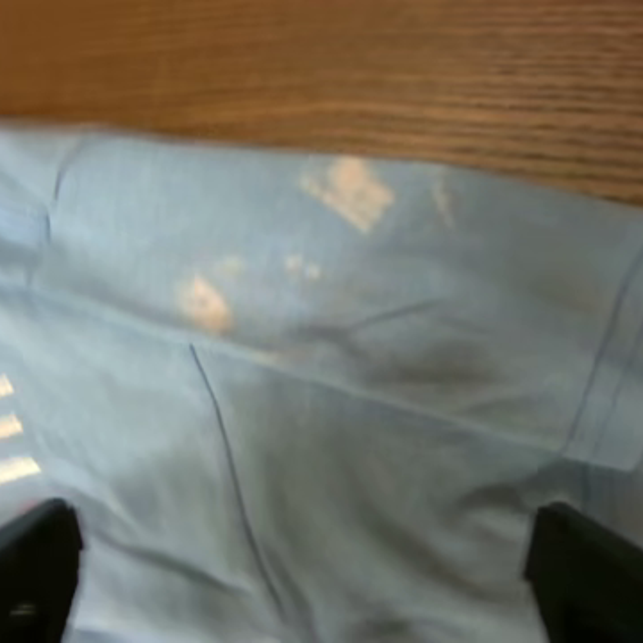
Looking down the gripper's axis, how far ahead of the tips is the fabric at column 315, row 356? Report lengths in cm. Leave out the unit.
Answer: 7.8
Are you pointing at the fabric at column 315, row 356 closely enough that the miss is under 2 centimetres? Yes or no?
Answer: yes
